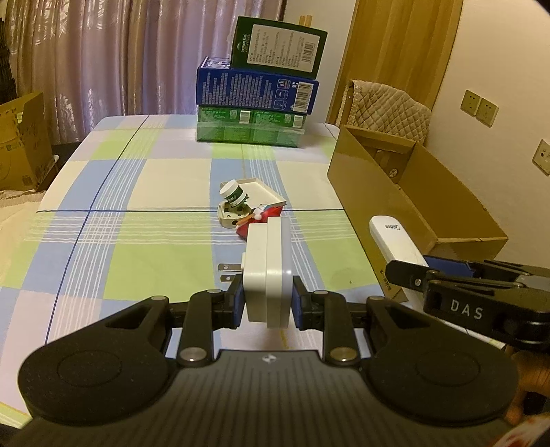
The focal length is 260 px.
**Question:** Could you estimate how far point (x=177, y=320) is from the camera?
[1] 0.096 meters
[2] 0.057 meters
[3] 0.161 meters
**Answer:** [1]

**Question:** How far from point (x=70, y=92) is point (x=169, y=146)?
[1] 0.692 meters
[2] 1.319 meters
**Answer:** [2]

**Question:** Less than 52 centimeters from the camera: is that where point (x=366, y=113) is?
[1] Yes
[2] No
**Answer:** [2]

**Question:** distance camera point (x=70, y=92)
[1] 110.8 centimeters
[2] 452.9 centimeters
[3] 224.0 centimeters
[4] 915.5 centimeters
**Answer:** [1]

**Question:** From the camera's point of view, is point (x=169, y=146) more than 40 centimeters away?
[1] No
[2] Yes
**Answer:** [2]

